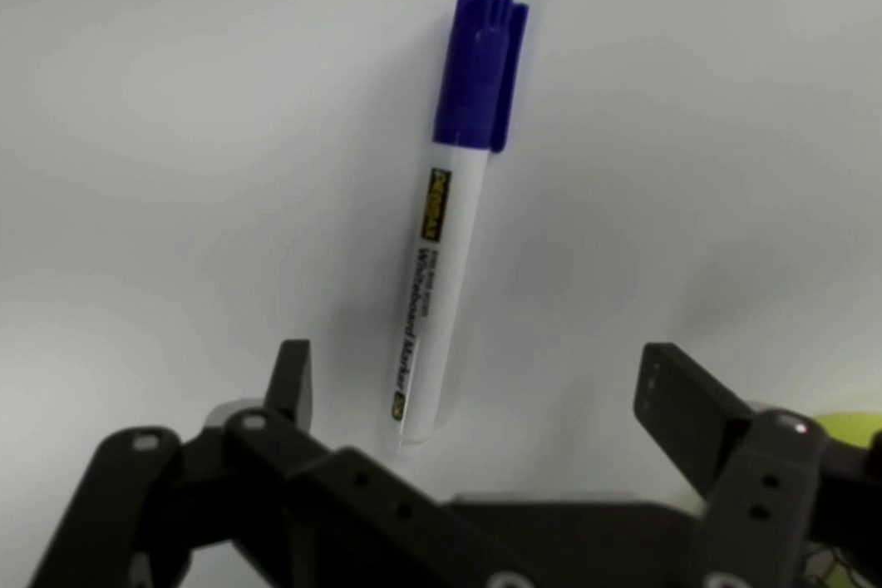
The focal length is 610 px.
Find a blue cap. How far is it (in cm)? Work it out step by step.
Location: (488, 19)
Opposite edges: (446, 64), (516, 75)
Apparent size = √((516 - 446)² + (75 - 64)²) = 71 px
True size ≈ 1.9 cm
Depth = focal length · true size / apparent size = 610 · 1.9 / 71 = 16.3 cm
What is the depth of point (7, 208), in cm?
18.6
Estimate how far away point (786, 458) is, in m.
0.098
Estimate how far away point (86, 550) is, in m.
0.084
